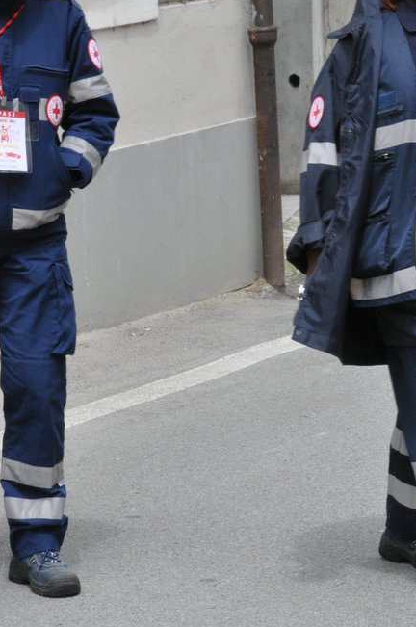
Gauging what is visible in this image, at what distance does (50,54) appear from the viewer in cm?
801

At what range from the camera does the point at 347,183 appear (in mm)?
7679

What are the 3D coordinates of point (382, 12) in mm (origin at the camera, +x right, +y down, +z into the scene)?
(463, -797, 7764)

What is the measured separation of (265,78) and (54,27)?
6677 millimetres

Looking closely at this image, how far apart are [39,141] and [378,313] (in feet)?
3.37

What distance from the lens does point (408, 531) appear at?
8.27 m

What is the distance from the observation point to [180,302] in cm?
1407

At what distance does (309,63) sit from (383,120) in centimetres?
1036

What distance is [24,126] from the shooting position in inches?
310

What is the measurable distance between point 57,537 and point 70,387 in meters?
3.61

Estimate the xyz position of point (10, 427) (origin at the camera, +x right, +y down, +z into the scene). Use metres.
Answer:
(-0.54, 0.31, 8.08)

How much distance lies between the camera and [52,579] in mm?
7970

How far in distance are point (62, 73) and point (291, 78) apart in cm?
1000

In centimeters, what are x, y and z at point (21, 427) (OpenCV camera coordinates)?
(-51, 31, 802)

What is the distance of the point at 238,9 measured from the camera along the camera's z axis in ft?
47.8

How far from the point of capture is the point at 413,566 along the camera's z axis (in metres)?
8.30

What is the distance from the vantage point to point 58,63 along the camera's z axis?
804cm

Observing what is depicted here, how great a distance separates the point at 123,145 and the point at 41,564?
5.47 m
